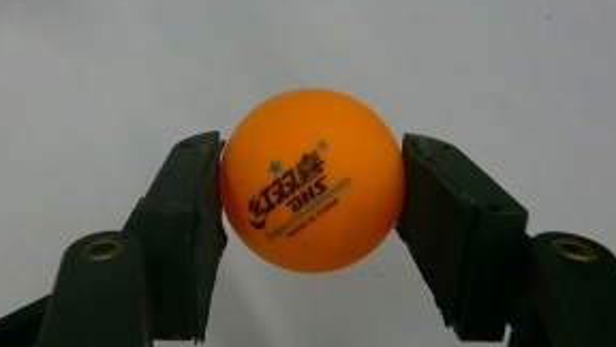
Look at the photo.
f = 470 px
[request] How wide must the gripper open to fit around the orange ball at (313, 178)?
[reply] Around 1.4 inches, I'd say.
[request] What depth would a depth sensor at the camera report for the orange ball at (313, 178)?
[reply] Close to 3.1 inches.
